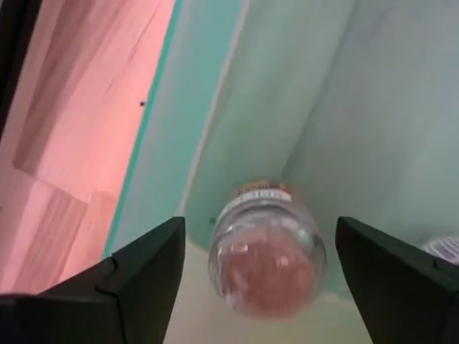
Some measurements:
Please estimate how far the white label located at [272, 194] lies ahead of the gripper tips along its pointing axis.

0.011 metres

